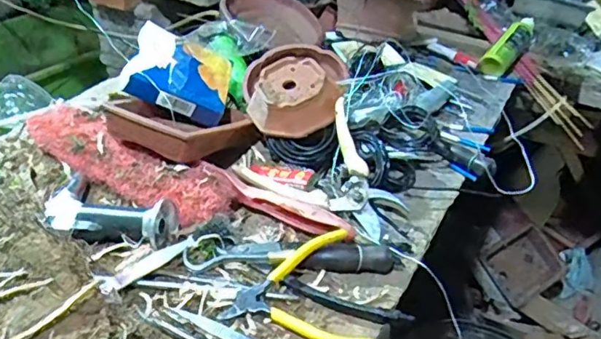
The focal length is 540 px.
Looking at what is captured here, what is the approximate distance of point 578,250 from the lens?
4.387 ft

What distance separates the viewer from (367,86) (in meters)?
0.625

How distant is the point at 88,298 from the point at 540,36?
2.597ft

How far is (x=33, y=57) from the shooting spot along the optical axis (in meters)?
1.700

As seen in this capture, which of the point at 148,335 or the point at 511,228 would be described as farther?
the point at 511,228

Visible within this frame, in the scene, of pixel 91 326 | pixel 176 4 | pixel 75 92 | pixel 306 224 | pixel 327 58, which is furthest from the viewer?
pixel 75 92

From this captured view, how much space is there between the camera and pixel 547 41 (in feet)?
2.642

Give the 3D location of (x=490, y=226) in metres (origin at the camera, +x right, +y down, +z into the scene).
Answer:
(0.436, 0.131, 1.258)

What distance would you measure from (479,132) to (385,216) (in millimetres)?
211

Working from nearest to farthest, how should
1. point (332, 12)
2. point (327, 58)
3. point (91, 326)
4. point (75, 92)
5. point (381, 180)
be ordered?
point (91, 326)
point (381, 180)
point (327, 58)
point (332, 12)
point (75, 92)

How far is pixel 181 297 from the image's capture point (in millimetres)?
434

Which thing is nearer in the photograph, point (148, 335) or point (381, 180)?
point (148, 335)

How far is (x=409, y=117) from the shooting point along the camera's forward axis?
65.8cm

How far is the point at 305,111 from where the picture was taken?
564 millimetres

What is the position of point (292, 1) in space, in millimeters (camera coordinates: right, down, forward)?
(-13, -252, 811)

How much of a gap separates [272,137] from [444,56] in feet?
1.235

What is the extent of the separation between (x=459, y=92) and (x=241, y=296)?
445mm

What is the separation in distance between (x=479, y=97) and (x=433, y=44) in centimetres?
15.9

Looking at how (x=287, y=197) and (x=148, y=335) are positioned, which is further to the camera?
(x=287, y=197)

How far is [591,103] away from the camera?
0.868 meters

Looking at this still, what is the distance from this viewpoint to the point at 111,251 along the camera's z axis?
467 millimetres

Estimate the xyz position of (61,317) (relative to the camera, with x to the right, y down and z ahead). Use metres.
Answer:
(-0.098, 0.061, 0.218)

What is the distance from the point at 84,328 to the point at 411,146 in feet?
1.529
